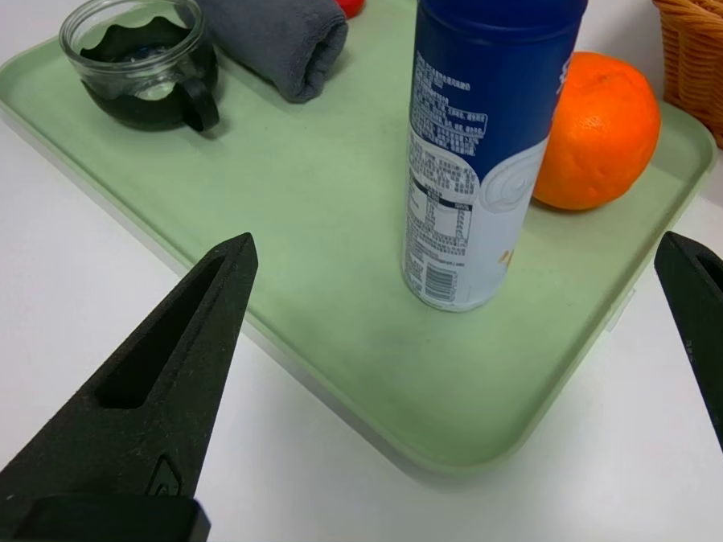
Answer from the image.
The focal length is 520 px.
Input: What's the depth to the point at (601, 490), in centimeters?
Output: 20.2 centimeters, roughly.
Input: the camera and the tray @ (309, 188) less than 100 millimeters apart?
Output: no
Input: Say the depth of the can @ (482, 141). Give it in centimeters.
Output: Maybe 15.4 centimeters.
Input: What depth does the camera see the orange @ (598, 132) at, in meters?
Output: Depth: 0.224 meters.
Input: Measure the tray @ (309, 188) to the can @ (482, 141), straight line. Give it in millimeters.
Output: approx 156 millimeters
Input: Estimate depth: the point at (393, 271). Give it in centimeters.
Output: That's 26.3 centimeters.
